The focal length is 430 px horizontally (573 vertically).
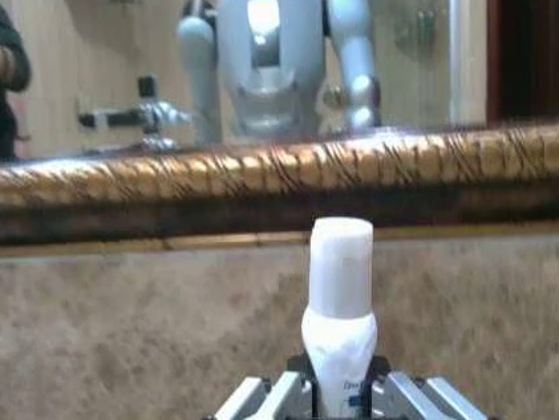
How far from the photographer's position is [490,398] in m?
0.291

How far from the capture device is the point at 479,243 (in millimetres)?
285

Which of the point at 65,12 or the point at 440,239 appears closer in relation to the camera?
the point at 440,239

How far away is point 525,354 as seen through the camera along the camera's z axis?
0.285 m

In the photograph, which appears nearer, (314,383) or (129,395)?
(314,383)

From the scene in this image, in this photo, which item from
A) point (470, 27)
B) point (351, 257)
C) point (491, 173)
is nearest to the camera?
point (351, 257)

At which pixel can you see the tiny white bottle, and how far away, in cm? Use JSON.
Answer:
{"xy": [340, 286], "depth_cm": 18.1}

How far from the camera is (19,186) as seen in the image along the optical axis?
33.5 cm

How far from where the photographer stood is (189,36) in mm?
1177

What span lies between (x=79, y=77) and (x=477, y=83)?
1964 millimetres

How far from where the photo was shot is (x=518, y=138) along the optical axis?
26.1cm

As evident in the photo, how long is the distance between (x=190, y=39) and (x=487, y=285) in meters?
1.046

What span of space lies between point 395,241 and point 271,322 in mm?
100

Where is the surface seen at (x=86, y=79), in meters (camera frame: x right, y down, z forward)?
(-1.019, -0.521, 2.408)

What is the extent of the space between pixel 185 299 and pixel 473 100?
1790 millimetres

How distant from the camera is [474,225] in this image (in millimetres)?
288

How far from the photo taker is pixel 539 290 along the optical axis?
28.0cm

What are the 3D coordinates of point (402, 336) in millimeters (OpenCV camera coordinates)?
(88, 68, 300)
